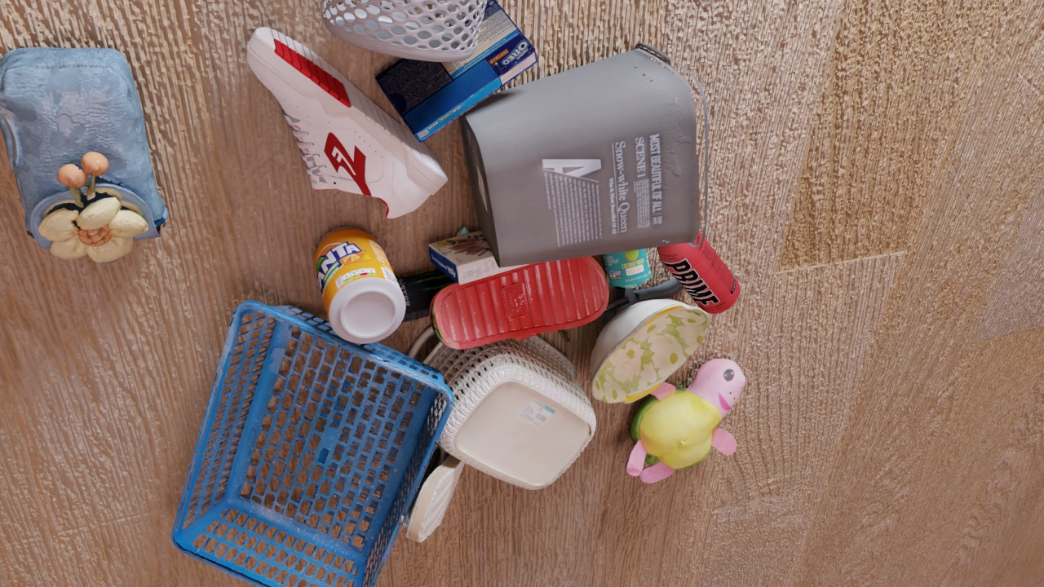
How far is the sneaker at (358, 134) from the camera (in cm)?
76.0
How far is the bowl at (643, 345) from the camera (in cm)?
102.8
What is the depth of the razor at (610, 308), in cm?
101.2
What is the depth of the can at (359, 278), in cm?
81.0
